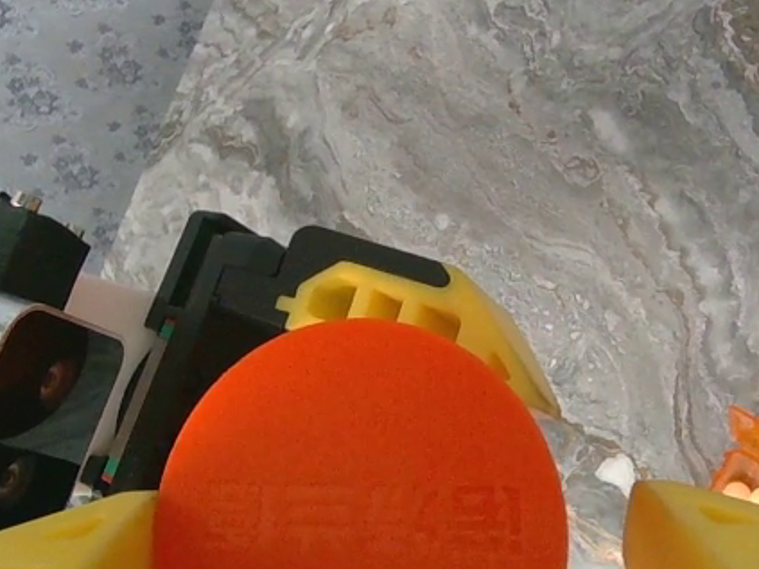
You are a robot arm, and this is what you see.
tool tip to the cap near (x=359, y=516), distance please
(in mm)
13 mm.

